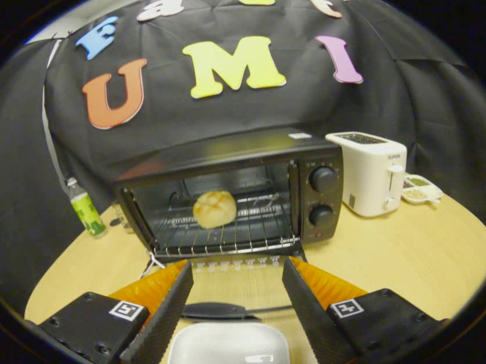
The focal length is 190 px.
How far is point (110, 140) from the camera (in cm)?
57.0
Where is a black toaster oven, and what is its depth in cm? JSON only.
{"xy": [267, 151], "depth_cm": 21.5}
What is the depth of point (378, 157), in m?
0.248
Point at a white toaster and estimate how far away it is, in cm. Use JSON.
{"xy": [372, 173], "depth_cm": 26.6}
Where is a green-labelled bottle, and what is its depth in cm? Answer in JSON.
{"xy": [86, 209], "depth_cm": 39.0}
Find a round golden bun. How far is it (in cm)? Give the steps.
Position in the image: (214, 208)
Opposite edges: (192, 212), (236, 206)
Size in the image = √((236 − 192)² + (212 − 206)²) = 44 px
Real size ≈ 6.7 cm
Distance from the camera = focal length × real size ÷ size in the image = 190 × 6.7 ÷ 44 = 28.9 cm
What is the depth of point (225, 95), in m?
0.558
